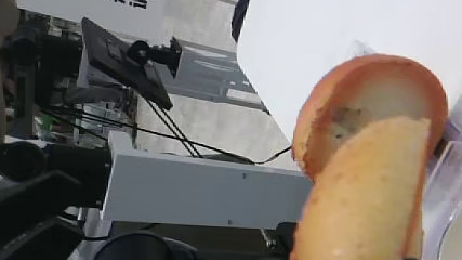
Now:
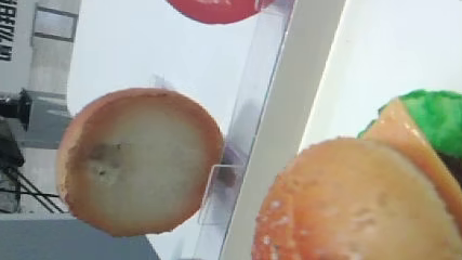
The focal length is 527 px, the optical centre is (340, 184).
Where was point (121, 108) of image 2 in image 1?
[369, 74]
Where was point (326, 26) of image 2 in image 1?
out of view
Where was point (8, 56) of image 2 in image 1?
[144, 4]
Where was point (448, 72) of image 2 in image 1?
out of view
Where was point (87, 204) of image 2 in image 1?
[320, 164]
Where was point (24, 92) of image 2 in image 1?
[174, 41]
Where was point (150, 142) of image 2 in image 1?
[386, 110]
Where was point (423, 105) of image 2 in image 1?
out of view
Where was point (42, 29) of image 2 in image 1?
out of view
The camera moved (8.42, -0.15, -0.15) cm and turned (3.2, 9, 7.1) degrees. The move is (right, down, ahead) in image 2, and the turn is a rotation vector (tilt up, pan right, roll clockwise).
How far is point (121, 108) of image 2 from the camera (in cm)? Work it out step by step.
In image 1: (369, 74)
Lens distortion: small
Corrected for the turn = (369, 74) rotated by (-3.2, -9, -7.1) degrees = (274, 106)
Parallax in x = 274 - 121 = 153 px
Pixels from centre = 274 - 340 = -66 px
Depth = (focal length * move right - pixels from centre * move ahead) / parallax = (527 * 8.42 - (-66) * (-0.15)) / 153 = (4437.34 - 9.9) / 153 = 4427.44 / 153 = 28.9 cm
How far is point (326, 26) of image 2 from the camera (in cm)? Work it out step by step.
In image 1: out of view, so can't triangulate
Estimated depth ≈ 26.9 cm
